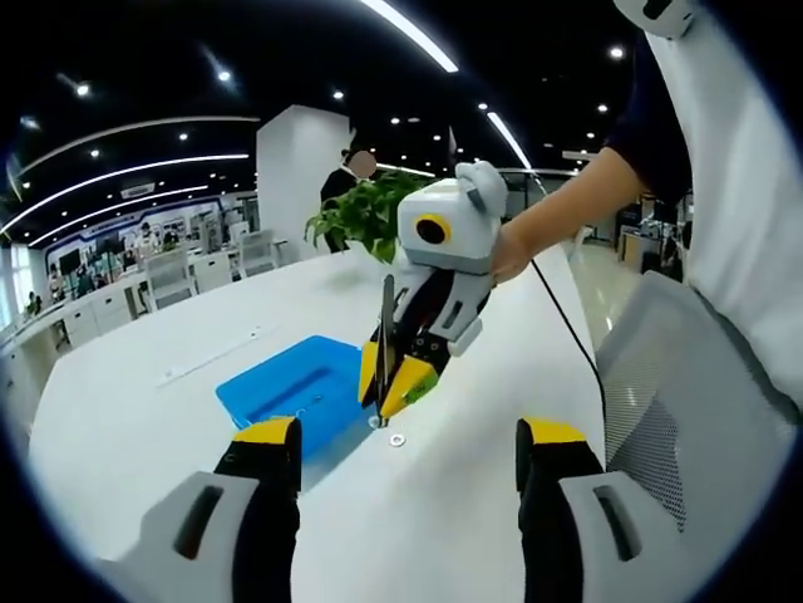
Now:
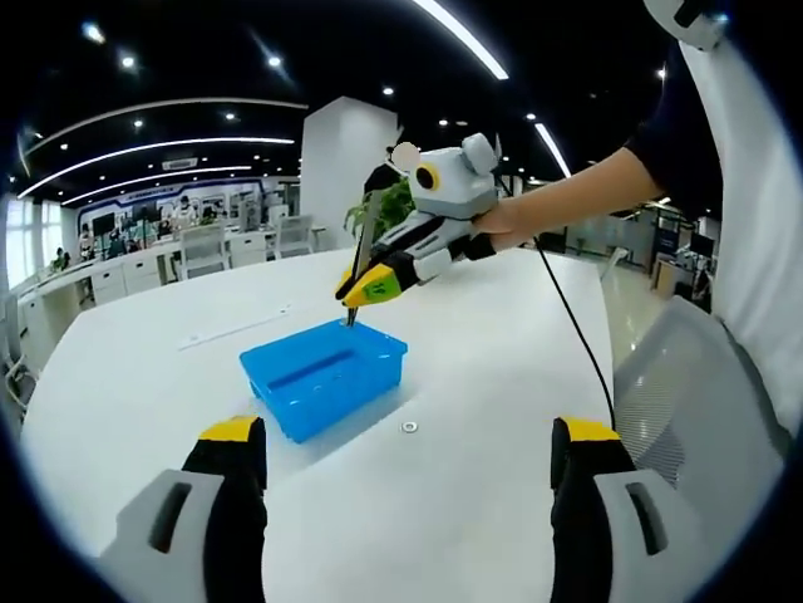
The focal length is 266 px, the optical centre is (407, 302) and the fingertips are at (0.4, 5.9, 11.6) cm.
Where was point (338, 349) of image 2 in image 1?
[311, 369]
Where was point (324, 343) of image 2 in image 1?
[297, 364]
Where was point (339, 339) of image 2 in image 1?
[312, 358]
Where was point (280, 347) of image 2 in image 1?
[255, 374]
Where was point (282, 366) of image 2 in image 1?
[259, 394]
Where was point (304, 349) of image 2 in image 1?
[279, 374]
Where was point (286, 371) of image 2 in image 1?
[264, 399]
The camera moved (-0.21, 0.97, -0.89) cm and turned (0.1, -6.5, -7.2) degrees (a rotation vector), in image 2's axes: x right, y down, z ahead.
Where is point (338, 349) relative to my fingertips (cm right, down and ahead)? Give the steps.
Same point in image 1: (311, 369)
Lens distortion: small
Corrected for the turn = (311, 369) rotated by (-0.1, 6.5, 7.2) degrees = (337, 357)
Parallax in y = 357 - 349 = 8 px, too small to triangulate
Depth by eye ≈ 36.2 cm
Right of the camera ≈ -9.8 cm
Down from the camera ≈ 6.7 cm
Offset = (right, down, depth) - fingertips = (-9.8, 6.7, 36.2) - (0.4, 5.9, 11.6) = (-10.2, 0.8, 24.6) cm
If I closed now, would that point be between the fingertips? no
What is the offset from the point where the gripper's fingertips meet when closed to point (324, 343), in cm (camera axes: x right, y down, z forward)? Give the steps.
Same point in image 1: (297, 364)
Lens distortion: small
Corrected for the turn = (297, 364) rotated by (-0.1, 6.5, 7.2) degrees = (324, 350)
Parallax in y = 350 - 343 = 7 px, too small to triangulate
Depth by eye ≈ 34.4 cm
Right of the camera ≈ -11.2 cm
Down from the camera ≈ 5.5 cm
Offset = (right, down, depth) - fingertips = (-11.2, 5.5, 34.4) - (0.4, 5.9, 11.6) = (-11.6, -0.4, 22.8) cm
If I closed now, would that point be between the fingertips? no
